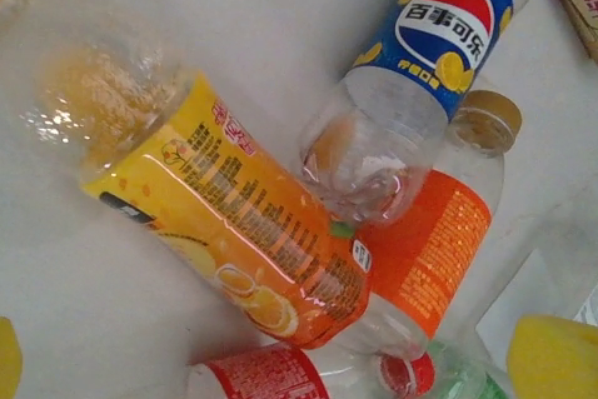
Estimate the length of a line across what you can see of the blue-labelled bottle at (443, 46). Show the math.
True size ≈ 5.3 cm
Edge pixels: (391, 11), (478, 69)
Apparent size = sqrt((478 - 391)^2 + (69 - 11)^2) = 105 px
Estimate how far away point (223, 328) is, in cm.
24.6
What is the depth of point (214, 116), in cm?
18.0
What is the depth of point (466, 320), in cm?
34.1
